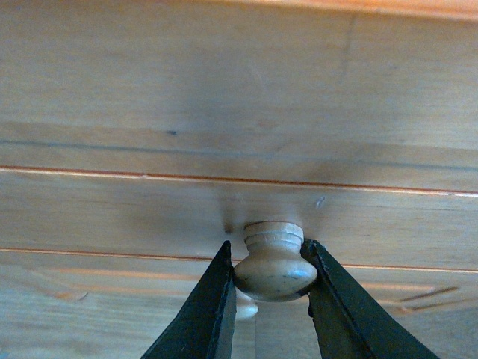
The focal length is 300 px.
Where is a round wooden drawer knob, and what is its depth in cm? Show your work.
Location: (274, 262)
Endpoints: (275, 221), (275, 301)
Size in the image = 301 - 221 = 80 px
True size: about 2.2 cm
Depth = focal length * true size / size in the image = 300 * 2.2 / 80 = 8.2 cm
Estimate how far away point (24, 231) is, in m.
0.095
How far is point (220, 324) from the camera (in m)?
0.064
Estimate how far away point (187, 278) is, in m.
0.146
